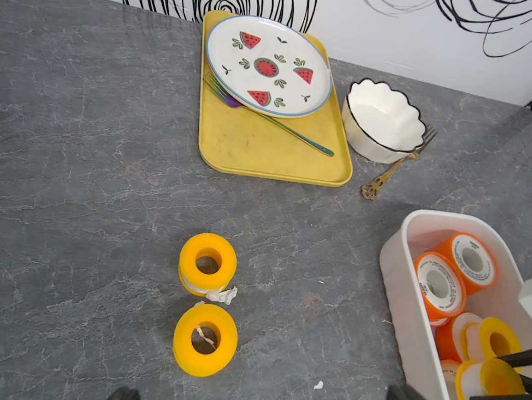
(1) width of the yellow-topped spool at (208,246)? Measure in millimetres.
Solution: Close to 58 millimetres.
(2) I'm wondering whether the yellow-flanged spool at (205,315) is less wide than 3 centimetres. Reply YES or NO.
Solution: NO
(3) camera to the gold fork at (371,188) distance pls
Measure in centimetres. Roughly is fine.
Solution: 46 centimetres or so.
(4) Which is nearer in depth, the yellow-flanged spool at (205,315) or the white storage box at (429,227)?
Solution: It looks like the yellow-flanged spool is nearer.
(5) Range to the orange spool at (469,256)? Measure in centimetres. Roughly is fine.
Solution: Close to 39 centimetres.
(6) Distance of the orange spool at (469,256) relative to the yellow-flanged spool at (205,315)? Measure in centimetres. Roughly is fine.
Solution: About 34 centimetres, straight-line.
